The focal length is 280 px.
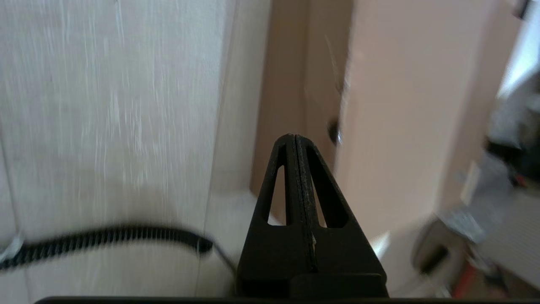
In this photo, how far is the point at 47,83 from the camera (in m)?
0.214

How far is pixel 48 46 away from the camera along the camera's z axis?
0.692 feet

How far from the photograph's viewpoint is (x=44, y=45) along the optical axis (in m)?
0.211
